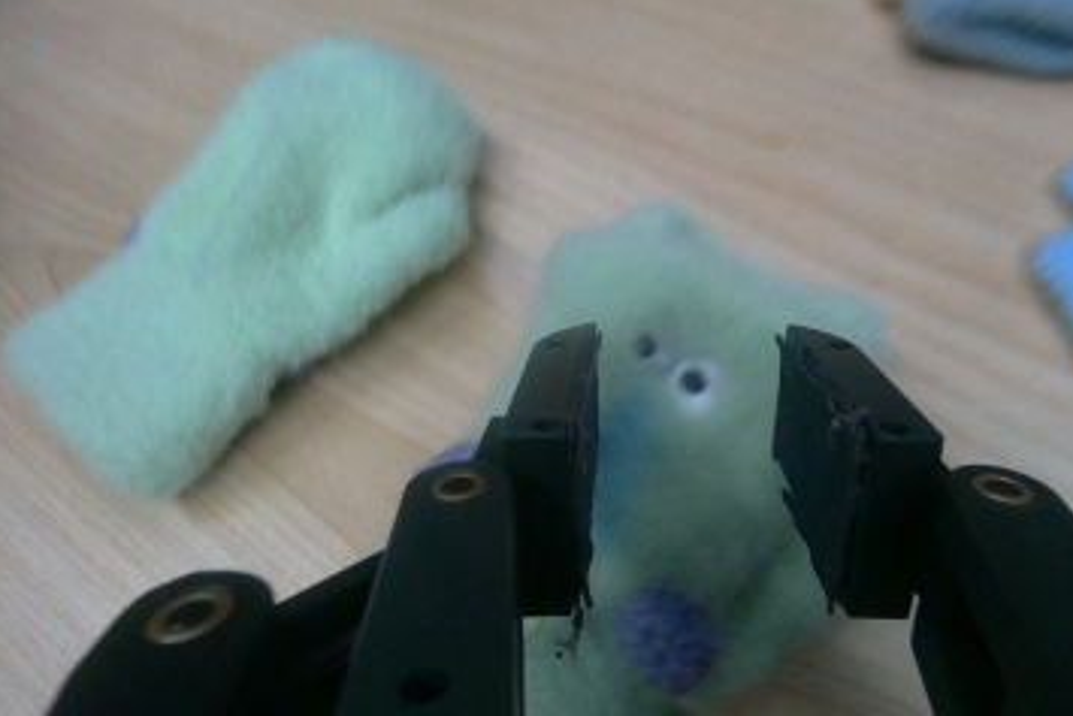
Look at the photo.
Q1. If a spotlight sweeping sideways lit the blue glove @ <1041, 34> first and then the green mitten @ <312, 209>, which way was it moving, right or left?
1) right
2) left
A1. 2) left

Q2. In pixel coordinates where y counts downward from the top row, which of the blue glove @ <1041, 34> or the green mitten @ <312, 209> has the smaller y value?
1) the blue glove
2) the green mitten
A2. 1) the blue glove

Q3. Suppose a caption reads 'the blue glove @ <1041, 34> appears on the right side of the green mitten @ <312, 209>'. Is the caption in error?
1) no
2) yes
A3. 1) no

